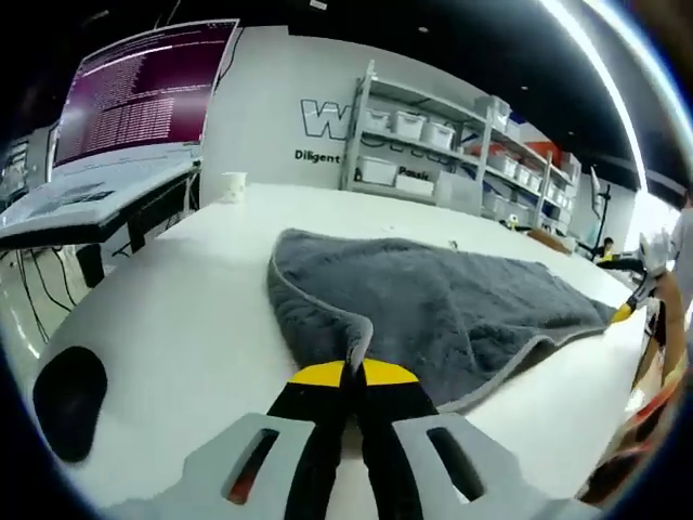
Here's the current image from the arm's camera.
<question>Identify whichever of point (428,170) and point (256,107) lies farther from the camera.
Options: point (256,107) | point (428,170)</question>
<answer>point (428,170)</answer>
<question>In this picture, how far from the camera is point (345,182)?
Options: 13.5 feet | 7.6 feet</question>
<answer>7.6 feet</answer>
<question>Point (507,258) or point (211,169), farther from camera?
Options: point (507,258) | point (211,169)</question>
<answer>point (211,169)</answer>
<question>Along the viewing direction, how far away is point (517,256)?
Options: 0.6 feet | 1.9 feet | 1.1 feet</question>
<answer>1.9 feet</answer>
